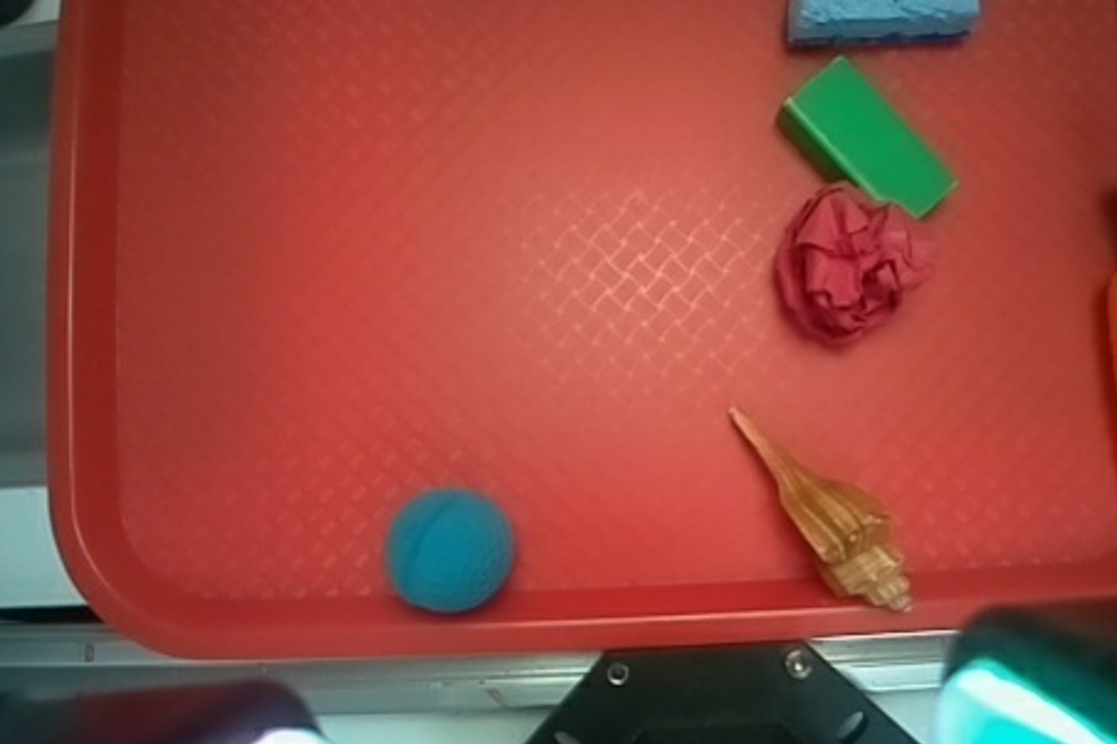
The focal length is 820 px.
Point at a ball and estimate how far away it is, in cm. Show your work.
Position in the image: (451, 549)
Endpoints: (386, 551), (515, 551)
Apparent span = 515 - 386 = 129 px
Real span ≈ 4.0 cm
Depth = focal length * real span / apparent span = 820 * 4.0 / 129 = 25.4 cm
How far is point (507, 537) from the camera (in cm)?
26.4
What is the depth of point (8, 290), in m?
0.288
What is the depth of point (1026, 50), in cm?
29.2
